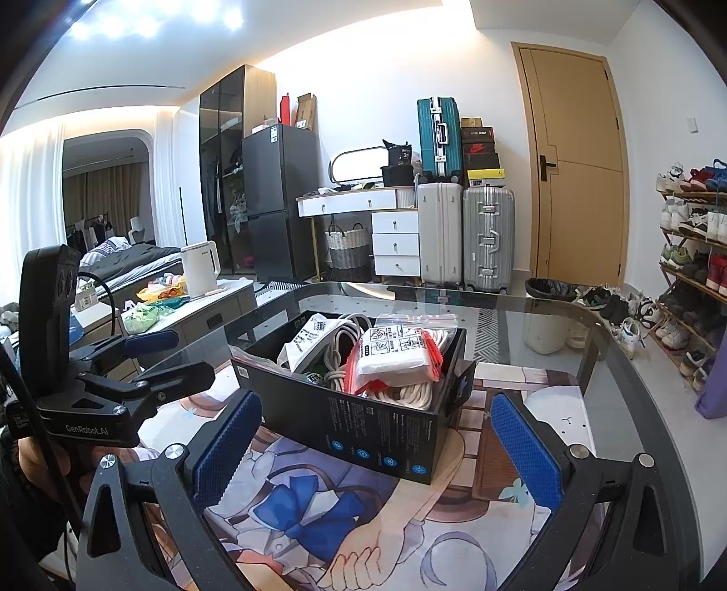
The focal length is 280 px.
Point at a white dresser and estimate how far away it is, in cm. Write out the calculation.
Position in the image: (395, 228)
Endpoints: (394, 210), (397, 275)
Size in pixels = sqrt((397 - 394)^2 + (275 - 210)^2) = 65 px
True size ≈ 48.2 cm
Depth = focal length * true size / size in pixels = 280 * 48.2 / 65 = 207.6 cm
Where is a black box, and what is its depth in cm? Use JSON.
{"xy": [395, 440], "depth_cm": 16.9}
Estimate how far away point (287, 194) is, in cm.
212.1
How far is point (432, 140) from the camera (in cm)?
158.9
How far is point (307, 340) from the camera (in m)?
0.239
